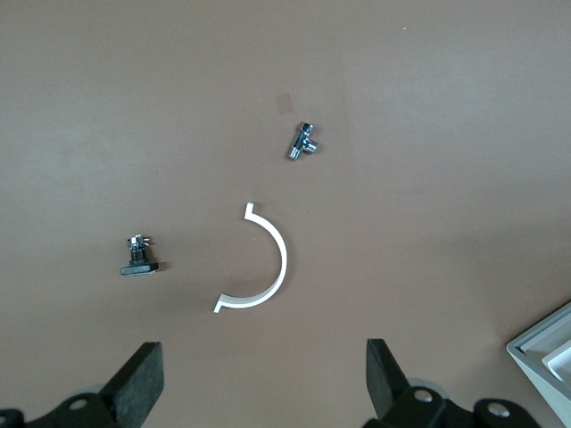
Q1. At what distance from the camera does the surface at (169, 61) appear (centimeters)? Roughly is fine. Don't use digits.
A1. Fifty-three centimetres.

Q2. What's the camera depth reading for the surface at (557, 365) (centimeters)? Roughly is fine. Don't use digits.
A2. Fifty centimetres.

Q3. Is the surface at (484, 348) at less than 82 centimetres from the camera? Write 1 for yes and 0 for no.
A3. 1

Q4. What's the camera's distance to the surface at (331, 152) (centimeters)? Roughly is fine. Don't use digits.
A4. Fifty-five centimetres.

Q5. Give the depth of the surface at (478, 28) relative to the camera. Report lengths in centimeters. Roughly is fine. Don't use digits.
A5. Fifty-two centimetres.

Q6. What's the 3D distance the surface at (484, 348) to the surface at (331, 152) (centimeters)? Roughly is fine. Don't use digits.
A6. Forty-three centimetres.

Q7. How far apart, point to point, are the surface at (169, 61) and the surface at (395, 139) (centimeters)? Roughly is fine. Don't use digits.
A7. Thirty-seven centimetres.

